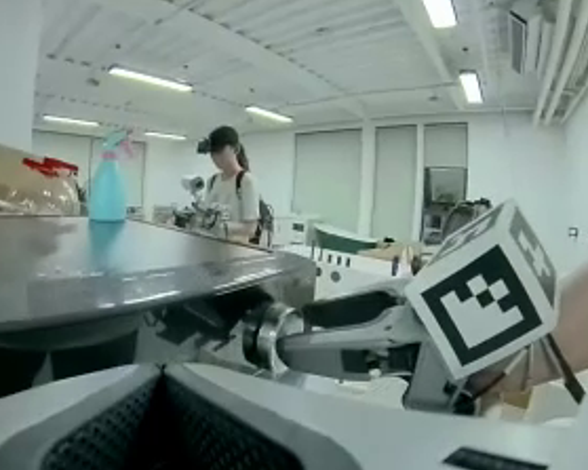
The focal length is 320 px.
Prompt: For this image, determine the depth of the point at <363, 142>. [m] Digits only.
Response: 5.10

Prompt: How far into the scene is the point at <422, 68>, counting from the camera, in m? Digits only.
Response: 3.87

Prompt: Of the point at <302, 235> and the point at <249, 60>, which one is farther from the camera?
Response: point at <302, 235>

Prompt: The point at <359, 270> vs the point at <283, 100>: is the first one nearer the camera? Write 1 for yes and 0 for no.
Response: 1

